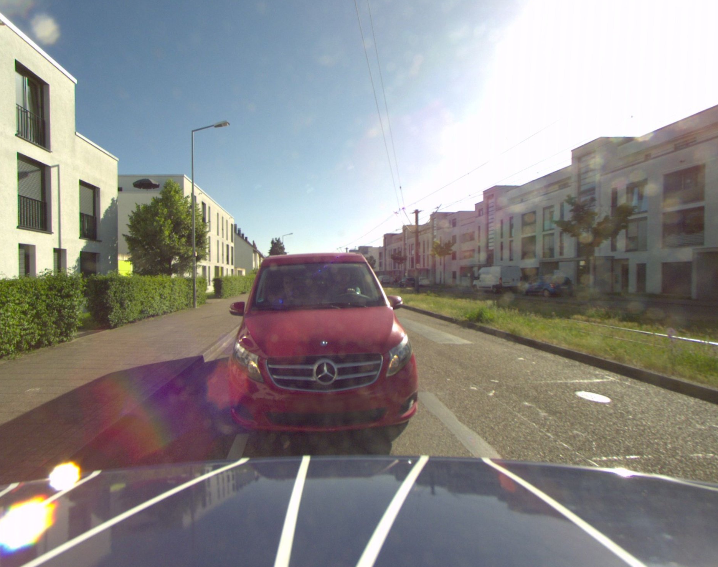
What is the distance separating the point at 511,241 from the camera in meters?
45.6

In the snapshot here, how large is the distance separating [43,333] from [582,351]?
400 inches

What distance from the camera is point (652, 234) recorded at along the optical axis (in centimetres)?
2895

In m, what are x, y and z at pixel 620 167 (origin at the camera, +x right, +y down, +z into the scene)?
(21.36, -9.72, 33.10)

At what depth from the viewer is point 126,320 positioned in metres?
9.39

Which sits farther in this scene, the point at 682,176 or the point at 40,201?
the point at 682,176

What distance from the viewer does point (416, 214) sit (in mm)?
30965

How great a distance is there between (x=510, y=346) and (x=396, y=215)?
2411 centimetres

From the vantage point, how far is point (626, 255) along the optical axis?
30.9 metres

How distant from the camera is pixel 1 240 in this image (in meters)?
8.68

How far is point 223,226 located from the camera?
119ft

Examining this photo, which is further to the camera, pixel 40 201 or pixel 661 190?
pixel 661 190

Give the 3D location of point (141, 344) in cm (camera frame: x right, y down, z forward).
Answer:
(-520, 144, 757)

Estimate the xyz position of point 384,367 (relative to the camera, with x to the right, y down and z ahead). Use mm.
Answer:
(191, 759, 3242)

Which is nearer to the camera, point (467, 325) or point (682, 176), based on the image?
point (467, 325)

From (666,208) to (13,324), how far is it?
35.8m

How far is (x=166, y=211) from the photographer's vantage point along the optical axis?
15236 millimetres

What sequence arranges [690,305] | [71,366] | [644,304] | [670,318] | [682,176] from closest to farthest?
1. [71,366]
2. [670,318]
3. [690,305]
4. [644,304]
5. [682,176]

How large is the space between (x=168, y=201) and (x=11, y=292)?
12.2m

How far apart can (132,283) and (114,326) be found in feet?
4.77

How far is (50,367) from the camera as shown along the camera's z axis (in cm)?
538

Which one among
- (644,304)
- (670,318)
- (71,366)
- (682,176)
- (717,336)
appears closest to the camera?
(71,366)

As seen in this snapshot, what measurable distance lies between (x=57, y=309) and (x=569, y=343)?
10.4 meters
